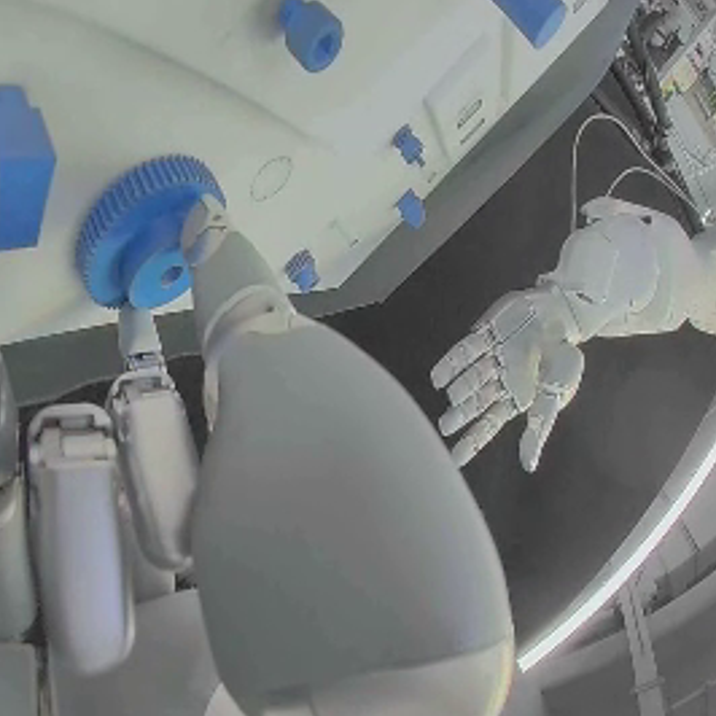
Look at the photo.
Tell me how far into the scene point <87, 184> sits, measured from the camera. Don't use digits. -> Eight centimetres
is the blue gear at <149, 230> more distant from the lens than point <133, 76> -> Yes
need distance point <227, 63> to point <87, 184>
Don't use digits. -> Five centimetres
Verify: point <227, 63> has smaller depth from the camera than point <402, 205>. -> Yes
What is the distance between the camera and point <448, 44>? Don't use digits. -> Seventeen centimetres
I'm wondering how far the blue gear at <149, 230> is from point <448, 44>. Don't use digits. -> Seventeen centimetres
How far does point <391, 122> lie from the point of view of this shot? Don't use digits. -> Nineteen centimetres
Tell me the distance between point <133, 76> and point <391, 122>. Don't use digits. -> Fifteen centimetres
